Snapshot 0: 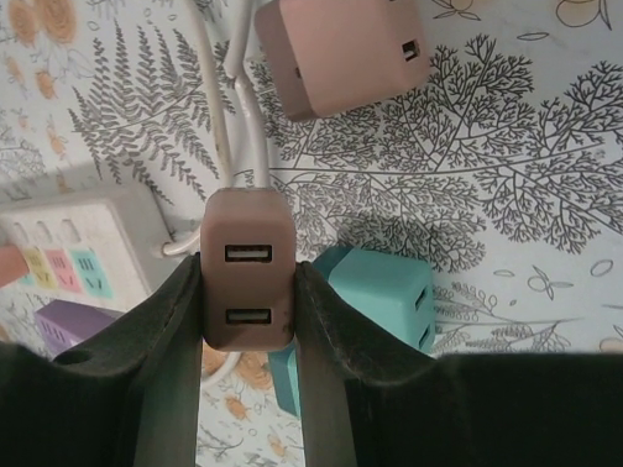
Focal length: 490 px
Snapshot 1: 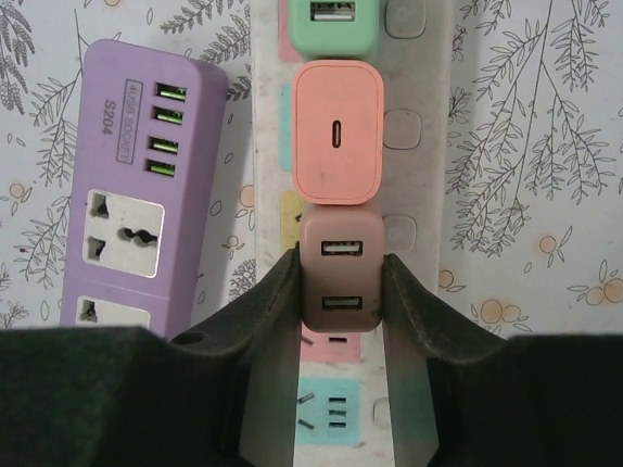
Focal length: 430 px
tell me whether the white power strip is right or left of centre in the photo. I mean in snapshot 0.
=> left
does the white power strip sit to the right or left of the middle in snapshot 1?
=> right
